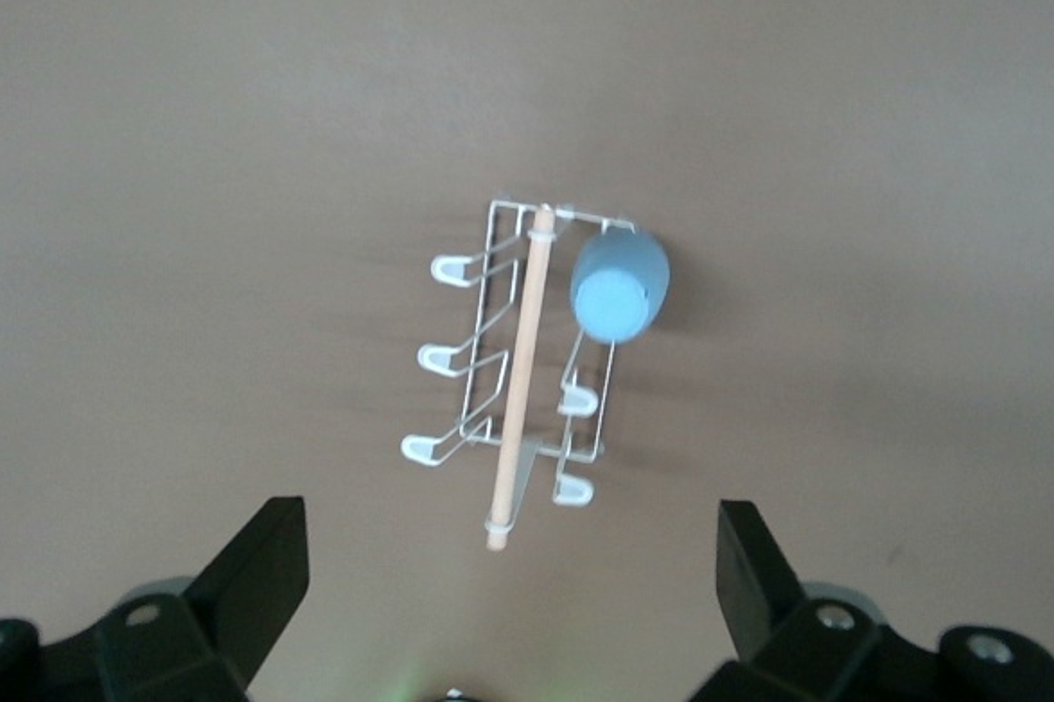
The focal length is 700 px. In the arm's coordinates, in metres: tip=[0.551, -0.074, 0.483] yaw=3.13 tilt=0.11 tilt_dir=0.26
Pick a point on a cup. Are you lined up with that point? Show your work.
Cup: at (616, 286)
Where the gripper would land: (589, 313)
Error right in the picture ~ 0.020 m
Error up in the picture ~ 0.019 m
Picture right, in the arm's axes = (cos(yaw), sin(yaw)) = (cos(3.13), sin(3.13)) = (-1.000, 0.012)
Picture up, in the arm's axes = (-sin(yaw), cos(yaw)) = (-0.012, -1.000)
Move = error right * picture right + error up * picture up = 0.020 * (-1.000, 0.012) + 0.019 * (-0.012, -1.000) = (-0.020, -0.019) m
New position = tip + move = (0.551, -0.074) + (-0.020, -0.019) = (0.531, -0.093) m
Distance to move = sqrt((-0.020)**2 + (-0.019)**2) = 0.028 m
Lined up (within 0.02 m)? 0.028 >= 0.02, so no
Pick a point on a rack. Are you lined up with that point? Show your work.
Rack: at (514, 379)
Where the gripper would land: (589, 313)
Error right in the picture ~ -0.051 m
Error up in the picture ~ -0.045 m
Picture right, in the arm's axes = (cos(yaw), sin(yaw)) = (cos(3.13), sin(3.13)) = (-1.000, 0.012)
Picture up, in the arm's axes = (-sin(yaw), cos(yaw)) = (-0.012, -1.000)
Move = error right * picture right + error up * picture up = -0.051 * (-1.000, 0.012) + (-0.045) * (-0.012, -1.000) = (0.052, 0.044) m
New position = tip + move = (0.551, -0.074) + (0.052, 0.044) = (0.603, -0.030) m
Distance to move = sqrt(0.052**2 + 0.044**2) = 0.068 m
Lined up (within 0.02 m)? 0.068 >= 0.02, so no
